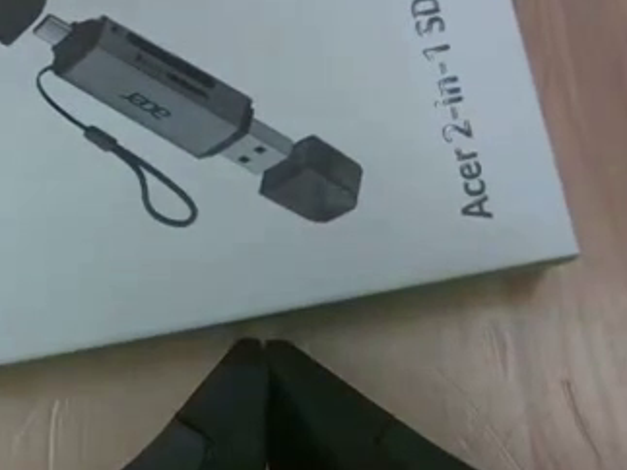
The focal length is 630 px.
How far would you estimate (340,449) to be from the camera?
6.8cm

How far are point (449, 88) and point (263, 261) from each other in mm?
39

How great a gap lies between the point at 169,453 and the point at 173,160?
5.4 cm

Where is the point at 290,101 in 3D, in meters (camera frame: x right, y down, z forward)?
(-0.004, -0.021, 0.103)

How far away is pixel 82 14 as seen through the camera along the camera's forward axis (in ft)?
0.352

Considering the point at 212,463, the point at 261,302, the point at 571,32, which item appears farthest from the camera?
the point at 571,32

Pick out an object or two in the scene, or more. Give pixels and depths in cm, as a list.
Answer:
- flat white Acer card-reader box [202, 115]: 10.4 cm

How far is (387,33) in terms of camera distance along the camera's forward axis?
0.342 feet

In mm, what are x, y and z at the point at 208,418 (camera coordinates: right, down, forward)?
(-12, 22, 73)

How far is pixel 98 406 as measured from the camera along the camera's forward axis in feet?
0.368

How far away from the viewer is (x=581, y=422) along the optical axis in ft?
0.344

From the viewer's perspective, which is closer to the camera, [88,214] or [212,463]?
[212,463]

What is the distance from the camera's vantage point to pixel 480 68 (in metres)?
0.103

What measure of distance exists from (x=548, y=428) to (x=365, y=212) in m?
0.044

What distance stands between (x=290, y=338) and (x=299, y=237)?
0.073 feet

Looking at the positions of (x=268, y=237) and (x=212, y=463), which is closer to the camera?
(x=212, y=463)

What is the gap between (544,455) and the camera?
0.340ft

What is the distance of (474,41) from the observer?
104 millimetres
